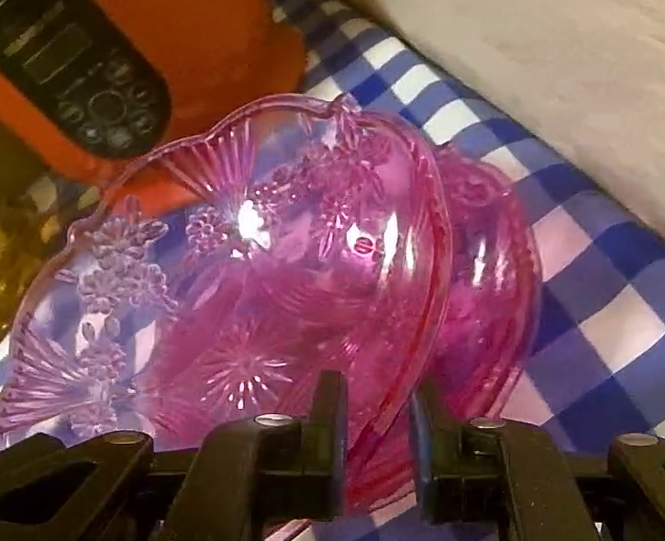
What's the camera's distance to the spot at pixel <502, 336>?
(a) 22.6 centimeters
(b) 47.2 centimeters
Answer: a
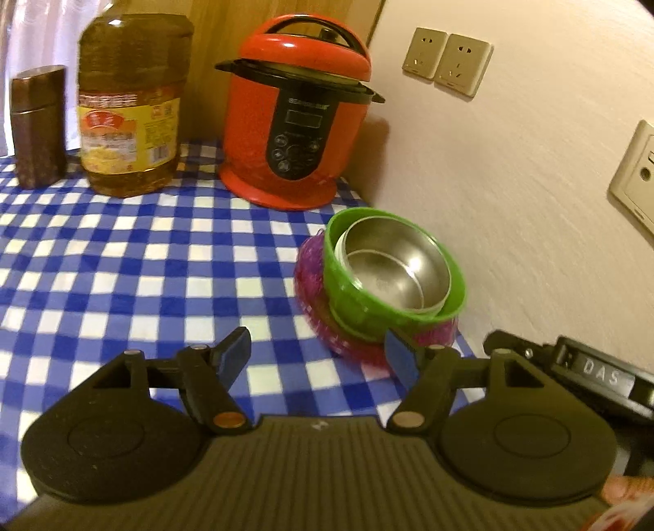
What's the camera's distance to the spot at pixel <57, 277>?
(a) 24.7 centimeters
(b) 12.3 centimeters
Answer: a
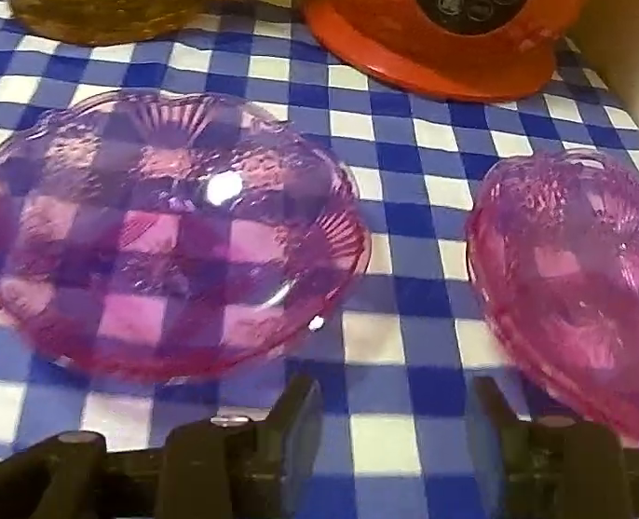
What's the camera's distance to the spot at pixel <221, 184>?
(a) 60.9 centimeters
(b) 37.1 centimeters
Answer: b
